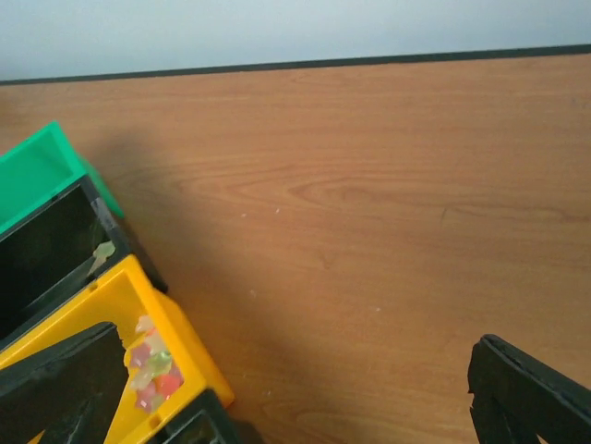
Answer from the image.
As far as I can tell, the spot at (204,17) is 19.0 inches from the camera.
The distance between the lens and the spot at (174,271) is 13.8 inches.
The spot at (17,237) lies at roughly 12.7 inches from the camera.
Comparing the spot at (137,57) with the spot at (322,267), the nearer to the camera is the spot at (322,267).
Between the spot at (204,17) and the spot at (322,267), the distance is 15.2 inches.
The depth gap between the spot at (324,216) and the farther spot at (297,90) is 4.2 inches.
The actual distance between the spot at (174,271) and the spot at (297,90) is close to 10.2 inches.
